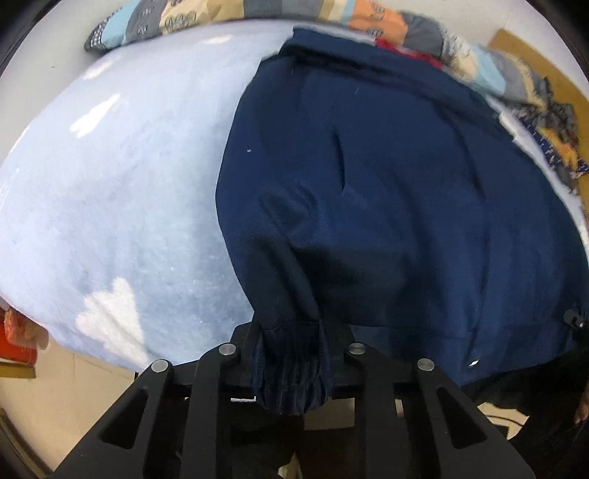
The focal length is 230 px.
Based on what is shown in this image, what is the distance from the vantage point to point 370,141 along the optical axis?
0.539 feet

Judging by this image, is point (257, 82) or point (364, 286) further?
point (257, 82)

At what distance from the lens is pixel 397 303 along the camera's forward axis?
12.3 centimetres

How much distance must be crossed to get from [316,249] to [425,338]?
0.090 m

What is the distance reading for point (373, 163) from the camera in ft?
0.512

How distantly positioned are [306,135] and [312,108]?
0.040m

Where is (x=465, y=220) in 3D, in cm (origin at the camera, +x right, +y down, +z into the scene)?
(14.5, -2.2, 14.8)

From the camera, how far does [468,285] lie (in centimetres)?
13.0

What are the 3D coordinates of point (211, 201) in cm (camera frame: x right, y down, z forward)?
(-5.7, -3.2, 15.0)

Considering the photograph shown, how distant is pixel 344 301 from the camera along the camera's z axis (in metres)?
0.122

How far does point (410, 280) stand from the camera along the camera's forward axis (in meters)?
0.127

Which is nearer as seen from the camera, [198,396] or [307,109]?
[198,396]

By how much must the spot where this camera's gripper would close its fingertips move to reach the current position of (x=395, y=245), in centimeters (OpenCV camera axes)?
(6.5, -3.5, 0.2)

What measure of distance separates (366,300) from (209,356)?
0.289 feet

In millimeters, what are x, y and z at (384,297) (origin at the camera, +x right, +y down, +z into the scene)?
(53, 30, 122)

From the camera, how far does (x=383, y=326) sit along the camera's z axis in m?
0.121

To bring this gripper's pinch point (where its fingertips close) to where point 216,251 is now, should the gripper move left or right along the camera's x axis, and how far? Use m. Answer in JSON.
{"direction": "left", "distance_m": 0.047}

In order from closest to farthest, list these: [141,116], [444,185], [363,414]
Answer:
[363,414] < [444,185] < [141,116]

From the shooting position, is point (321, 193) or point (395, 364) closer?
point (395, 364)

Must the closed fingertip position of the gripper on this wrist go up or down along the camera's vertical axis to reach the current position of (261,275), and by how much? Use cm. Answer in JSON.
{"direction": "up", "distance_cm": 2.1}

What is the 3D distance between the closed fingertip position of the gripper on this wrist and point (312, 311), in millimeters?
27

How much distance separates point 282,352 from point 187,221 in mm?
104

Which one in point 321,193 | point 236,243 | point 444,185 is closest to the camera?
point 236,243

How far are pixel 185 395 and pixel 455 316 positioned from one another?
0.534 feet

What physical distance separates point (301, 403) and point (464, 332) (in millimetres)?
125

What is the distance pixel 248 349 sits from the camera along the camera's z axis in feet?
0.265

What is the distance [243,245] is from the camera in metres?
0.108
